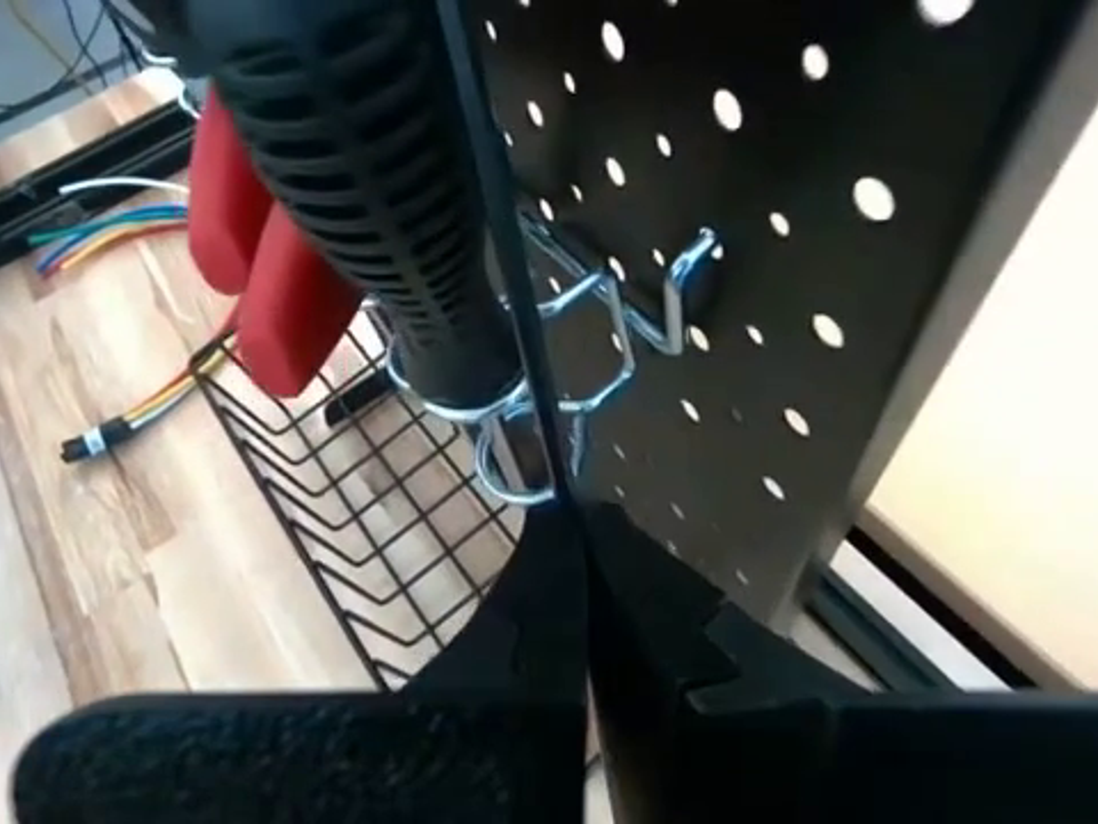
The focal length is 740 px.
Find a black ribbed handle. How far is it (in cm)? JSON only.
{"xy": [360, 195], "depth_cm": 9.5}
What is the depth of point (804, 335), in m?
0.139
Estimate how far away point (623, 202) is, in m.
0.158
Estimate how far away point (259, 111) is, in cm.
8.6
